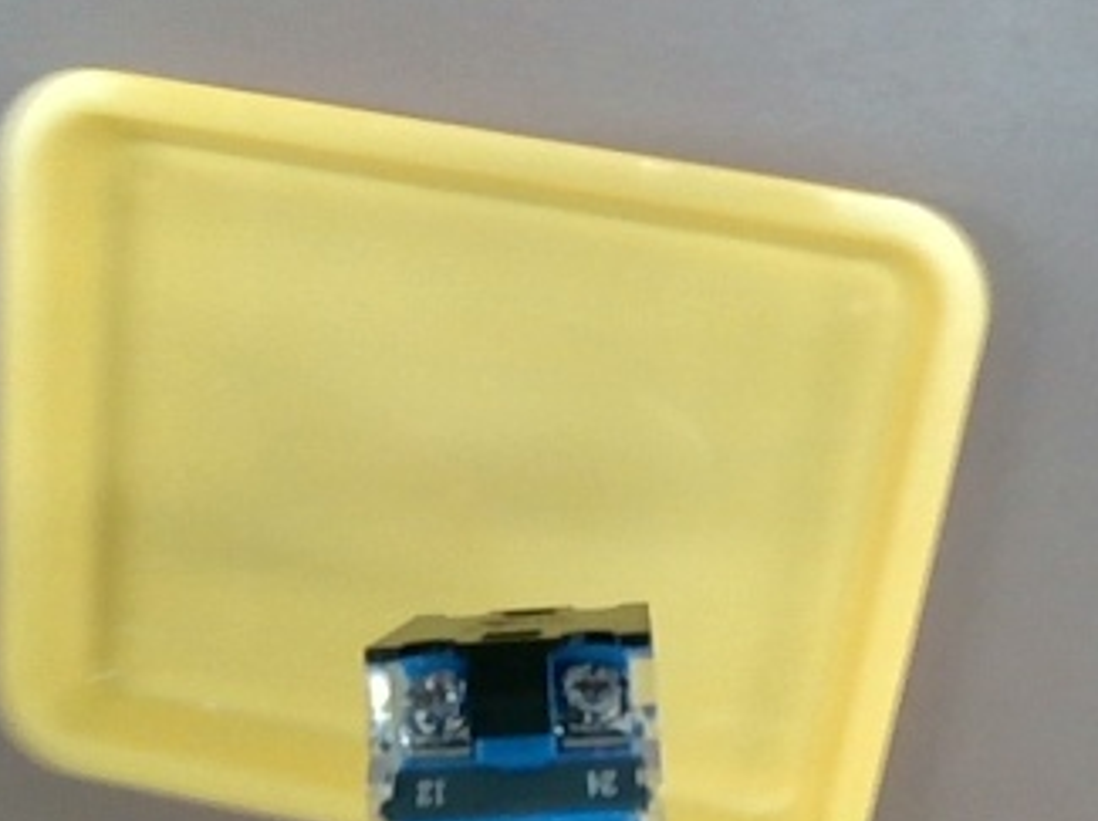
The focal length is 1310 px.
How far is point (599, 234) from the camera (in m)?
0.447
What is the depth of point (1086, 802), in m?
0.484
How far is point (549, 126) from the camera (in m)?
0.440
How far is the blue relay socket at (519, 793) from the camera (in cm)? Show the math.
True size ~ 2.7 cm
Endpoints: (374, 801), (658, 786)
Size in pixels = sqrt((658 - 374)**2 + (801 - 786)**2) = 284 px
Distance from the camera = focal length * true size / size in pixels = 1310 * 2.7 / 284 = 12.5 cm
